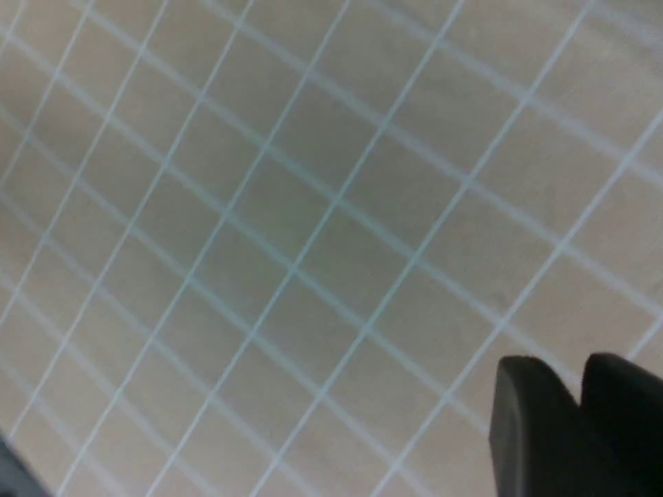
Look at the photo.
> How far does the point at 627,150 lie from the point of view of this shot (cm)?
I'd say 25.7cm.
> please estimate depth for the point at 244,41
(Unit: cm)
32.3cm or so.
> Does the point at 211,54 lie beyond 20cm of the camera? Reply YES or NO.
YES
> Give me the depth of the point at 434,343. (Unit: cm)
Estimated at 28.9cm.
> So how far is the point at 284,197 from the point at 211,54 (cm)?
Looks like 8.9cm.
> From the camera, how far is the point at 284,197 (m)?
Roughly 0.315m from the viewpoint.
